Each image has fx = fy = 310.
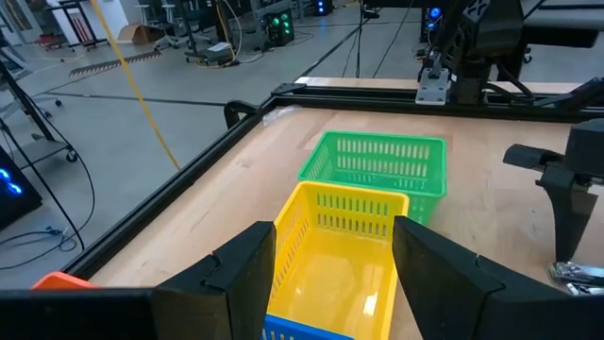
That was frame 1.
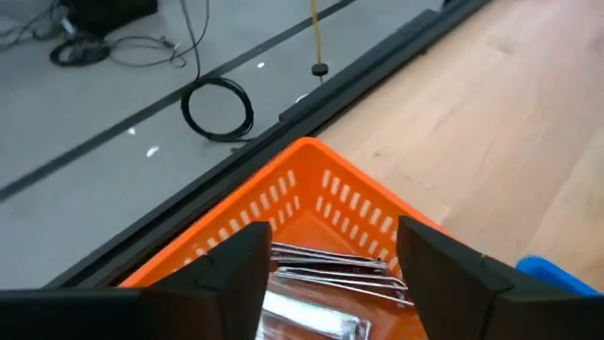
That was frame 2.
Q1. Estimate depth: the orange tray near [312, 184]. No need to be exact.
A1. Approximately 0.2 metres.

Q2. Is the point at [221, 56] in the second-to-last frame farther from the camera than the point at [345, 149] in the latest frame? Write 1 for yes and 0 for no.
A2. 1

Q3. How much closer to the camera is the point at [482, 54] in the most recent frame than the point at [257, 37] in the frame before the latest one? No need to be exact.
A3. 4.2 metres.

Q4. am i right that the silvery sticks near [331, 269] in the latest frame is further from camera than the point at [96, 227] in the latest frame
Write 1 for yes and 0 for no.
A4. 0

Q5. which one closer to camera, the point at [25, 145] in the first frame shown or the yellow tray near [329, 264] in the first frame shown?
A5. The yellow tray near [329, 264] in the first frame shown.

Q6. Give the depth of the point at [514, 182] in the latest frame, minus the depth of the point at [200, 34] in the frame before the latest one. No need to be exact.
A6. -4.5 metres.

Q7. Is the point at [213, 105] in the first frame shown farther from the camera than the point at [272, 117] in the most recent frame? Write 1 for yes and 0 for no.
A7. 1

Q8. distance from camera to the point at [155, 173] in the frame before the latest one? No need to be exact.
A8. Approximately 2.1 metres.

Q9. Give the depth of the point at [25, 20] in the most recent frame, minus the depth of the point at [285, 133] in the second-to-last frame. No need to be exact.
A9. 1.4 metres.

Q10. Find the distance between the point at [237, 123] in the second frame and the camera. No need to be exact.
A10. Approximately 1.4 metres.

